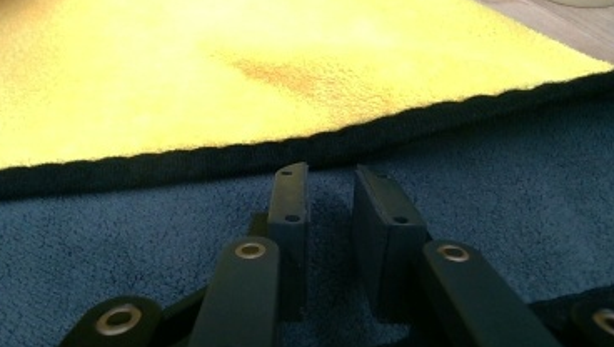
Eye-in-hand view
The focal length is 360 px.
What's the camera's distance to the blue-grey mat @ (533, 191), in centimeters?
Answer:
10.5
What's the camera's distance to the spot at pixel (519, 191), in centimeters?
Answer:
10.6
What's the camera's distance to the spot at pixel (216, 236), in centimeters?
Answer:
10.0
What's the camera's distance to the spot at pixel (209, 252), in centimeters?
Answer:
9.7
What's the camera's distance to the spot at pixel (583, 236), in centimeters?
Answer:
9.8
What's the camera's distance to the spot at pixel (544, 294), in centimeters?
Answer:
9.1
